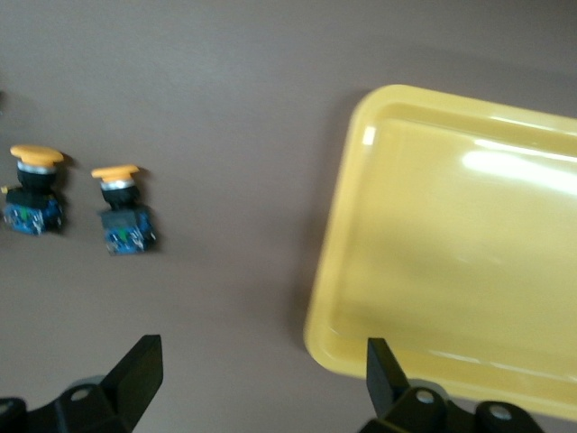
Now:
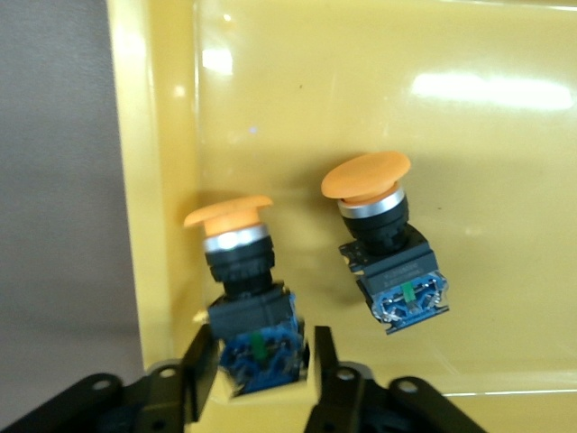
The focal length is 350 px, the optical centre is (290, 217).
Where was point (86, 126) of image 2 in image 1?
[311, 168]
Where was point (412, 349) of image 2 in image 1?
[454, 323]
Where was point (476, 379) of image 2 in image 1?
[491, 353]
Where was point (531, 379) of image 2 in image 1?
[526, 361]
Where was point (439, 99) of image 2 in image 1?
[490, 184]
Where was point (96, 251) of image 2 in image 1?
[297, 230]
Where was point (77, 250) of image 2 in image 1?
[287, 228]
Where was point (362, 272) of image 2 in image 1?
moved
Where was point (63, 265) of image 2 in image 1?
[278, 235]
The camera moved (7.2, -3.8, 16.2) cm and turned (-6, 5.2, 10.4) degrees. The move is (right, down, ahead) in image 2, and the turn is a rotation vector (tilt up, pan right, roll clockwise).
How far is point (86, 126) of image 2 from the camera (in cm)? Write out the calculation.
Same point in image 1: (311, 168)
Lens distortion: small
Without the rotation = (311, 168) rotated by (6, -5.2, -10.4) degrees = (267, 130)
Disparity in x = 267 - 86 = 181 px
Pixels from centre = 267 - 290 = -23 px
Depth = (focal length * move right - pixels from centre * move ahead) / disparity = (350 * 7.2 - (-23) * 16.2) / 181 = (2520 - (-372.6)) / 181 = 2892.6 / 181 = 16.0 cm
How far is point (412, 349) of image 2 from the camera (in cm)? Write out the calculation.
Same point in image 1: (454, 323)
Lens distortion: small
Without the rotation = (454, 323) rotated by (6, -5.2, -10.4) degrees = (426, 255)
Disparity in y = 255 - 349 = -94 px
Pixels from centre = 255 - 217 = 38 px
Depth = (focal length * move down - pixels from centre * move ahead) / disparity = (350 * (-3.8) - 38 * 16.2) / (-94) = (-1330 - 615.6) / (-94) = -1945.6 / (-94) = 20.7 cm
